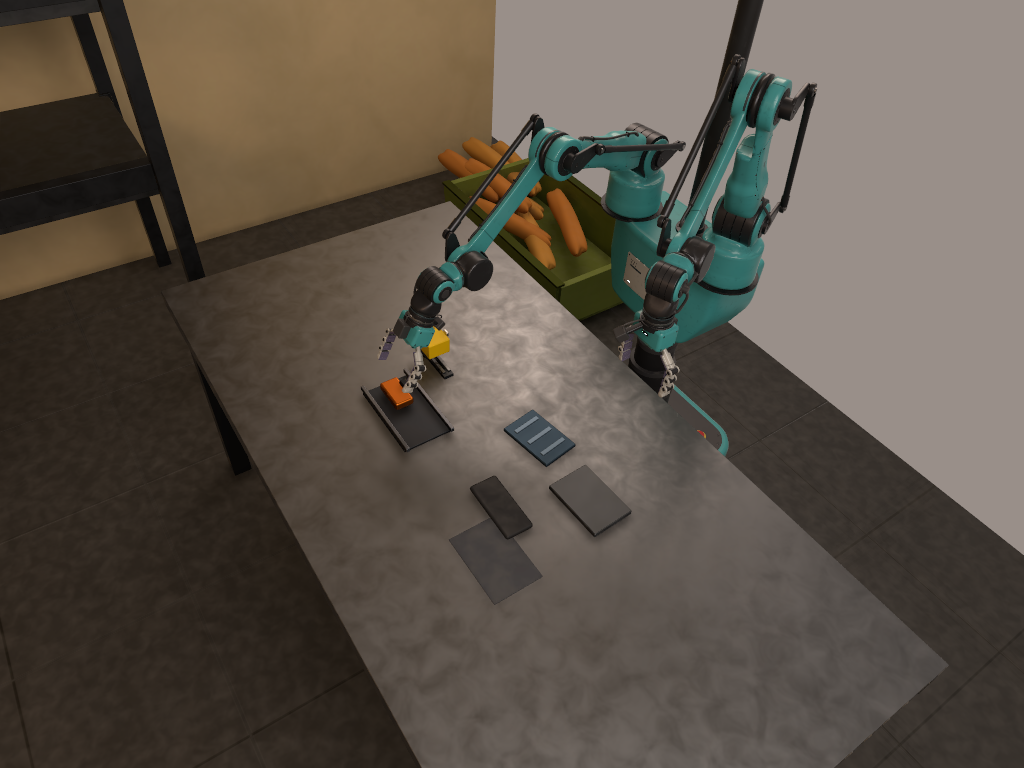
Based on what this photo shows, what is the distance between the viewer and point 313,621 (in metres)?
2.301

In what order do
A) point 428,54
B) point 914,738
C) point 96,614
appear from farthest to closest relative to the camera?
1. point 428,54
2. point 96,614
3. point 914,738

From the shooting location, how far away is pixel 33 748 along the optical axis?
201.3 cm

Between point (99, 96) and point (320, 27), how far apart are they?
3.166 ft

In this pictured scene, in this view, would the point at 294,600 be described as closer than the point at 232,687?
No

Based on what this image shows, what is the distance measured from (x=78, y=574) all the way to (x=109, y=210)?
1668 millimetres

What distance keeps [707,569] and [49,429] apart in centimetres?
241.6

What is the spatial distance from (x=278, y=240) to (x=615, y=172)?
7.078ft

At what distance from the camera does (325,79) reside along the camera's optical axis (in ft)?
11.363

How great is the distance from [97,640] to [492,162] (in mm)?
2722

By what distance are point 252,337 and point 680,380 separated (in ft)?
5.777

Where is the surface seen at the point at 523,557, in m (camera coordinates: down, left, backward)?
(0.364, -0.024, -1.593)

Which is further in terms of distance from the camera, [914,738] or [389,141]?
[389,141]

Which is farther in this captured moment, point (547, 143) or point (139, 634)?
point (139, 634)

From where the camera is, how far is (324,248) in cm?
232.3

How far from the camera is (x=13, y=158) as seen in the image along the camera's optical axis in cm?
253.9

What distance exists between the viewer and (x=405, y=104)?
3.779 m

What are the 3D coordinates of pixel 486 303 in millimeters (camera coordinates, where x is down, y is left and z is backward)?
(-231, 73, -2176)

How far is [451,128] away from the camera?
4.027 metres

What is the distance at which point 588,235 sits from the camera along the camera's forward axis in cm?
369.7

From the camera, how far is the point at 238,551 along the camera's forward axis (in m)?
2.456

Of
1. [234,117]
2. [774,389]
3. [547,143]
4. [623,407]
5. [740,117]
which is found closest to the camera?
[740,117]

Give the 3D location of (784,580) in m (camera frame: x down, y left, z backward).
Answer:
(0.412, -0.571, -1.590)
